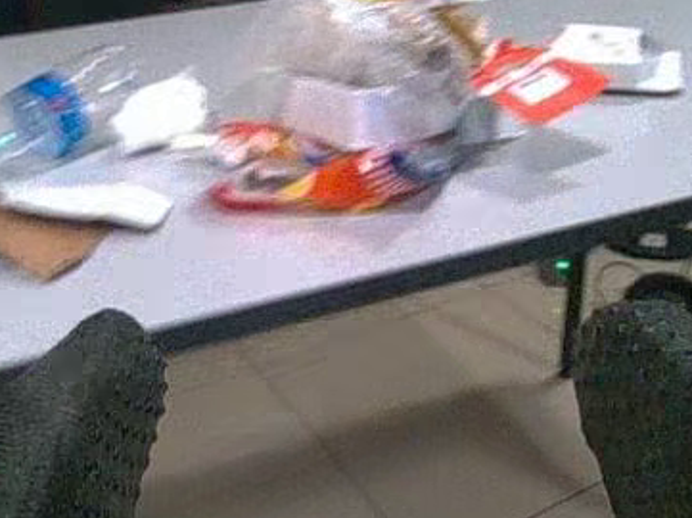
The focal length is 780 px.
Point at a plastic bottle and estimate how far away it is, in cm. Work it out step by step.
Pixel: (52, 117)
Edges: (33, 77), (74, 158)
Size in the image = sqrt((74 - 33)^2 + (158 - 77)^2) = 91 px
True size ≈ 5.6 cm
Depth = focal length * true size / size in the image = 780 * 5.6 / 91 = 48.0 cm
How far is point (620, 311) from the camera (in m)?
0.095
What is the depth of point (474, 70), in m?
0.459
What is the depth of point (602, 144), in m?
0.484
